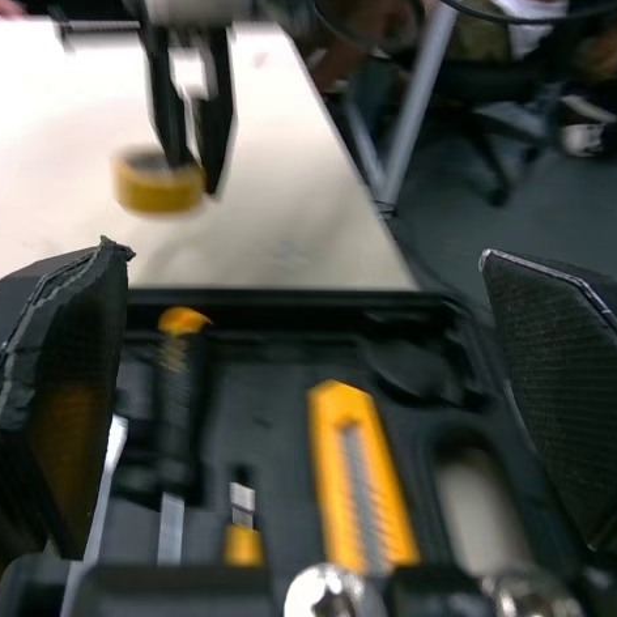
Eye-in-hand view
(1) Planning a pinch grasp on the yellow tape roll located at (149, 186): how wide is it? I need it in inches.
Solution: 1.8 inches
